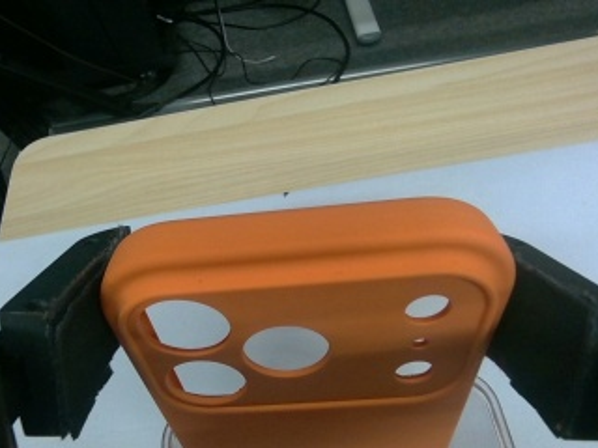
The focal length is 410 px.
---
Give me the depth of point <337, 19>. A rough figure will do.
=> About 125 centimetres
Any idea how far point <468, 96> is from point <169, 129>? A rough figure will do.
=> About 21 centimetres
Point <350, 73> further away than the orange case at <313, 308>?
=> Yes
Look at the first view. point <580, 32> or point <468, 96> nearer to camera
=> Point <468, 96>
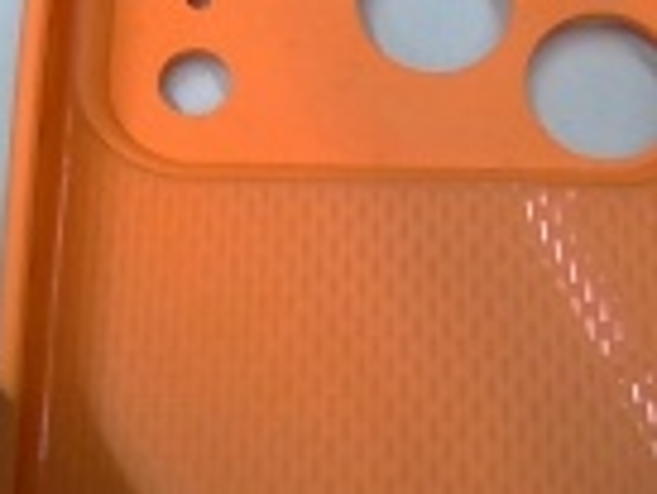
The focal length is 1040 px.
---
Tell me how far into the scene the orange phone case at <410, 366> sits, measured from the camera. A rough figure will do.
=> About 9 centimetres
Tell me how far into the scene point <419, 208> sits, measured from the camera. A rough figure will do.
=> About 10 centimetres
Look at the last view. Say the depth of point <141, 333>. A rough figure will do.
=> About 9 centimetres
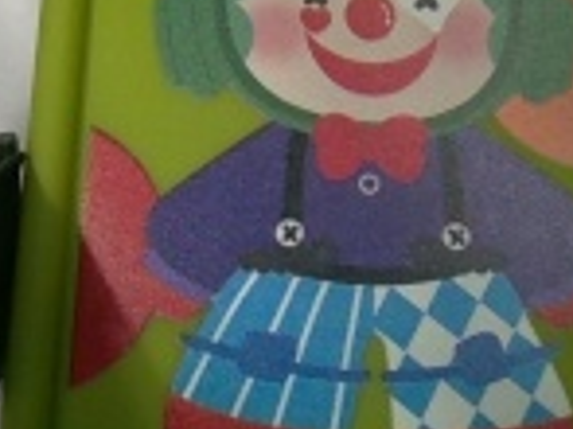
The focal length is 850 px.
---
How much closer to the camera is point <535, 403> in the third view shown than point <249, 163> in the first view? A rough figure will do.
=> 20 centimetres
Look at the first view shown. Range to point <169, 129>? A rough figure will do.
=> About 29 centimetres
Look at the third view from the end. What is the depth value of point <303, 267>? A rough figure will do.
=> About 6 centimetres
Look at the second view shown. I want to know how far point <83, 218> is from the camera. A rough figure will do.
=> About 9 centimetres
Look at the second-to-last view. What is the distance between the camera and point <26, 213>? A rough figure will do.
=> About 9 centimetres
